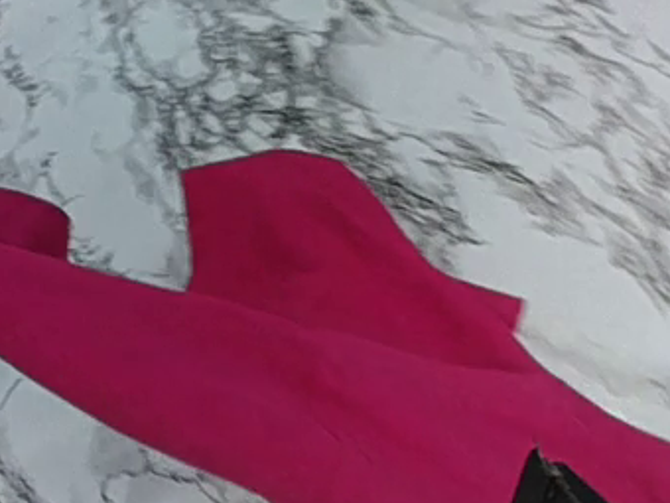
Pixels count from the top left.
Q1. Could you check if the spot at x=4, y=125 is closer to the camera than 0.3 m?
A: Yes B: No
A1. B: No

Q2. Is the spot at x=14, y=395 farther from the camera than the spot at x=558, y=24?
A: Yes B: No
A2. B: No

Q3. Can you tell how far the spot at x=347, y=273 is from the camera?
A: 0.389 m B: 0.252 m
A3. A: 0.389 m

Q4. Which is closest to the camera between the spot at x=343, y=316 and the spot at x=67, y=162?
A: the spot at x=343, y=316 B: the spot at x=67, y=162
A4. A: the spot at x=343, y=316

Q5. How far would I have to move to get from the spot at x=67, y=162 to the spot at x=4, y=125 in a straight line?
A: 0.050 m B: 0.090 m C: 0.027 m D: 0.015 m
A5. B: 0.090 m

